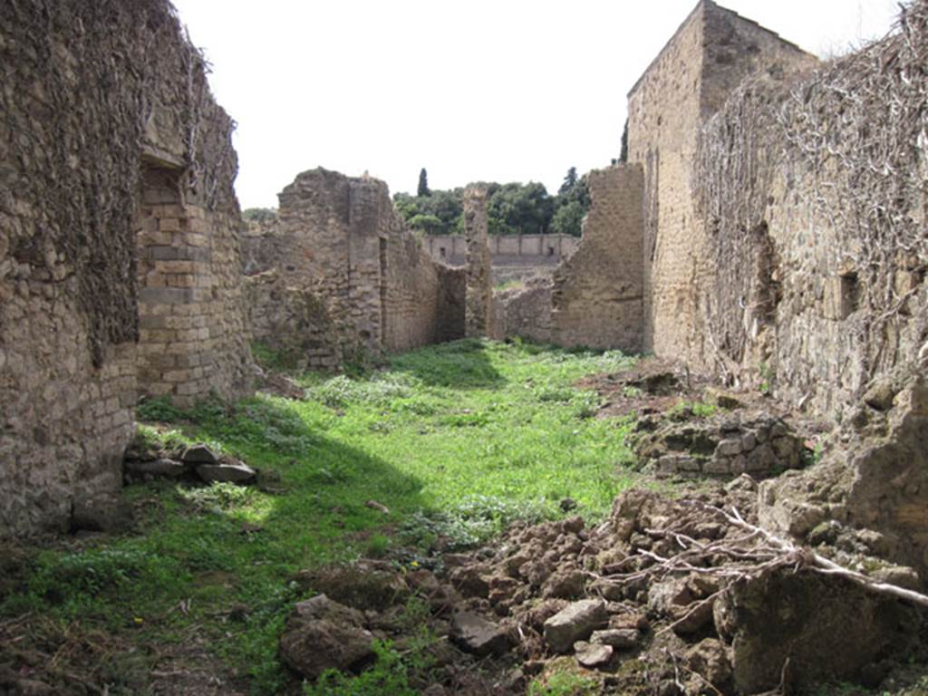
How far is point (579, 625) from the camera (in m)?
3.887
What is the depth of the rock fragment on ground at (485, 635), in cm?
402.7
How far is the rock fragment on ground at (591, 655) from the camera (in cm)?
366.0
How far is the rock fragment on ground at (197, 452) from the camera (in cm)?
646.9
